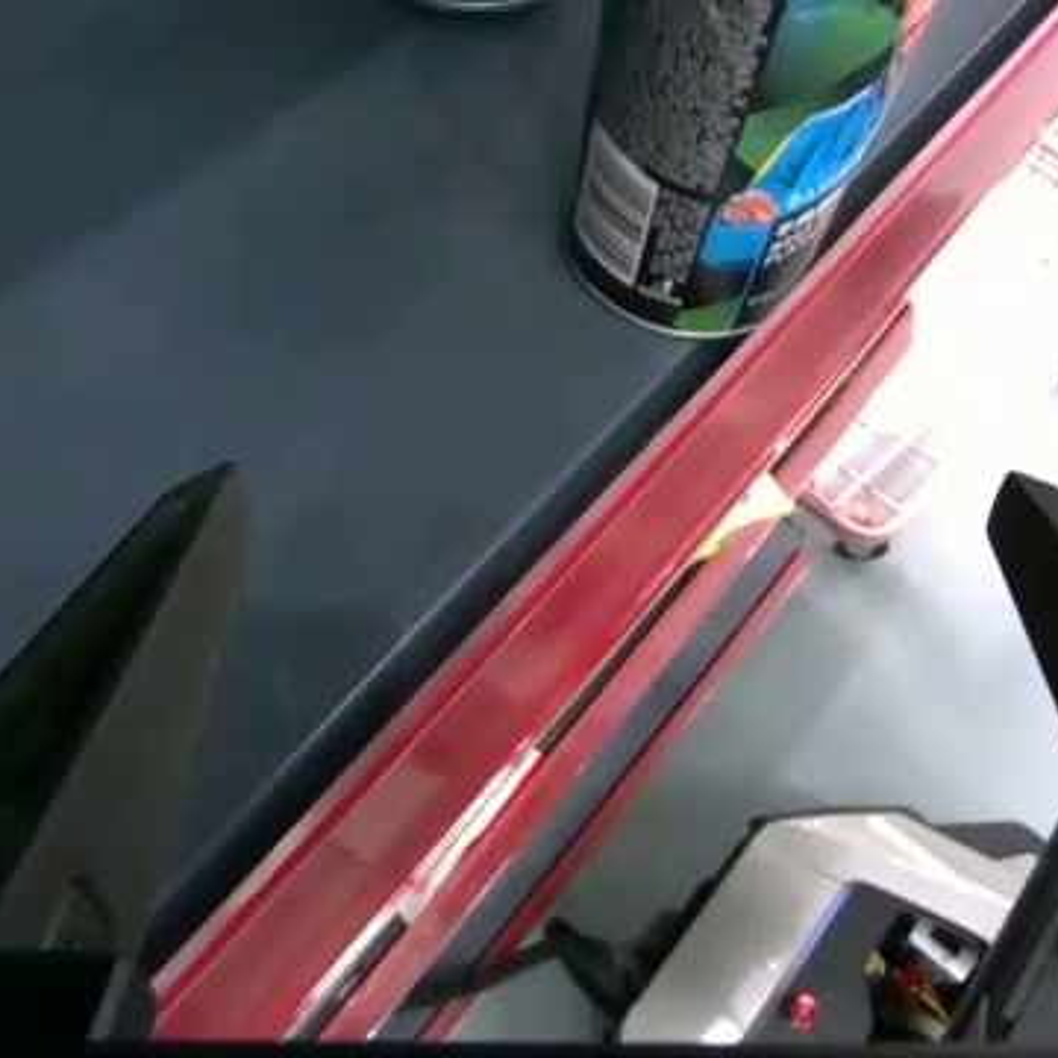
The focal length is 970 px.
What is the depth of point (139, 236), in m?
0.245
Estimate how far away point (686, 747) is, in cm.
112.5
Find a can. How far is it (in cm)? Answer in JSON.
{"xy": [742, 89], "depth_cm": 19.4}
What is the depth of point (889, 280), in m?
0.291
